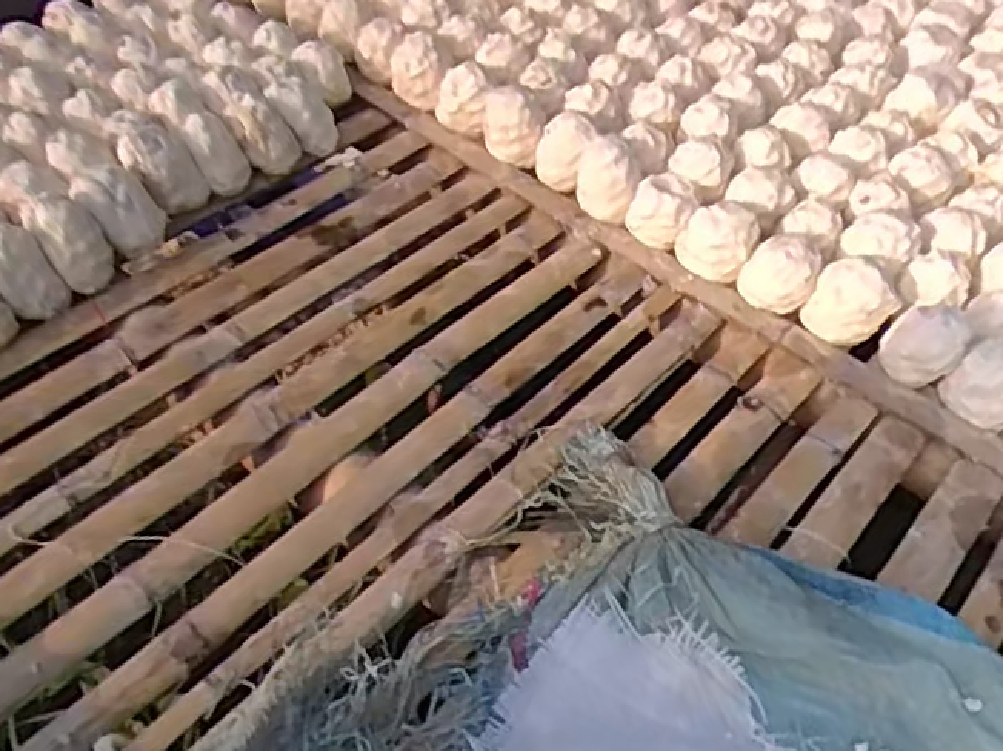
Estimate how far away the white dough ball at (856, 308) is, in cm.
98.9
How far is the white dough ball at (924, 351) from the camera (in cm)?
95.2
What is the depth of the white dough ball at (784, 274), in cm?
101.8
